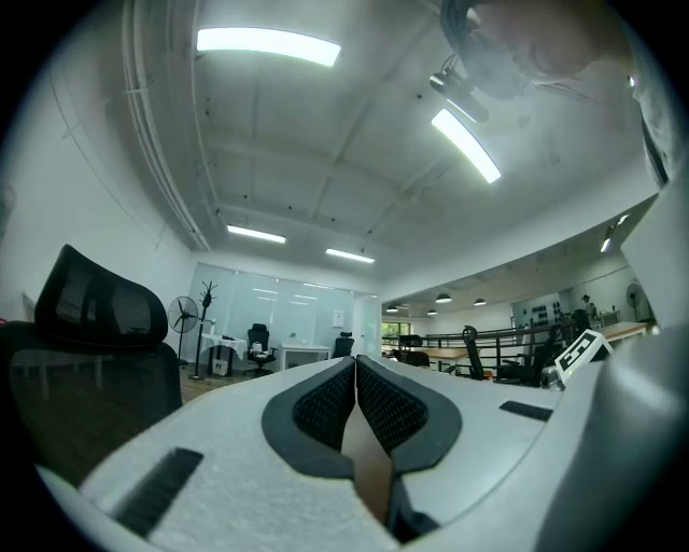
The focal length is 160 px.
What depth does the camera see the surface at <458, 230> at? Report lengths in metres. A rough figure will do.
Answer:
About 3.1 m.
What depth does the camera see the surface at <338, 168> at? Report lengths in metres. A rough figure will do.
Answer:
About 2.4 m.
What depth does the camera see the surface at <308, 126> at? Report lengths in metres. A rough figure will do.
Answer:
About 1.8 m.
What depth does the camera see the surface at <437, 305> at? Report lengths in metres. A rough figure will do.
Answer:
About 5.2 m.
